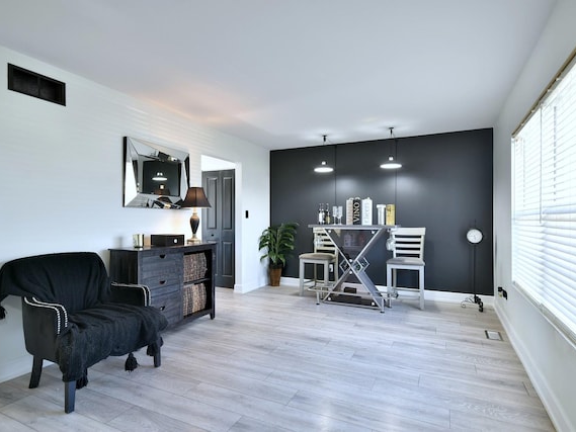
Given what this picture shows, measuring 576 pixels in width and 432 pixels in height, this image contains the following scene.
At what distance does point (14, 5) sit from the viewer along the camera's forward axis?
1.96 m

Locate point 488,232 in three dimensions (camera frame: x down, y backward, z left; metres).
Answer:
(0.22, -4.58, -2.77)

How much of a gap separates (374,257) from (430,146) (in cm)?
187

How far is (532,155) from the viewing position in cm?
259

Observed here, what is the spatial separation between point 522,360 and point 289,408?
193cm

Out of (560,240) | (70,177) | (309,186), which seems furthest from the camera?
(309,186)

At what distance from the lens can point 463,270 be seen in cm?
469

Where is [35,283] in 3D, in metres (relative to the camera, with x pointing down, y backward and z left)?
(0.48, -2.36, 1.79)

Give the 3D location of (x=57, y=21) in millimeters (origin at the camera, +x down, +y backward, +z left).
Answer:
(-1244, -2125, 1477)

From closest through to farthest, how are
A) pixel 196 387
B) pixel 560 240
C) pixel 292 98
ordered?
1. pixel 560 240
2. pixel 196 387
3. pixel 292 98

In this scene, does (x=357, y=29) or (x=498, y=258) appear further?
(x=498, y=258)

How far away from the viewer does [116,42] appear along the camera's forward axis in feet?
7.78

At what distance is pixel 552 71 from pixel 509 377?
82.5 inches

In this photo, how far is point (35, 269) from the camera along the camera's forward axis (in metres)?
2.41

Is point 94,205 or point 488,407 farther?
point 94,205

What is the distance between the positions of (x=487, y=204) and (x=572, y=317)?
10.6 feet

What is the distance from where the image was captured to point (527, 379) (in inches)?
92.7

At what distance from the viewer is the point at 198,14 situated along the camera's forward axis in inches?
80.3

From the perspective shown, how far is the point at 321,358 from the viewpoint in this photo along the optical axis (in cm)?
276

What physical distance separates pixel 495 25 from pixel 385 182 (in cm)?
312

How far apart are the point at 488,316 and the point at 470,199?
1.61 meters

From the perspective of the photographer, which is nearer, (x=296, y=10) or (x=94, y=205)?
(x=296, y=10)

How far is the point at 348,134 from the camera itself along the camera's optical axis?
4878mm
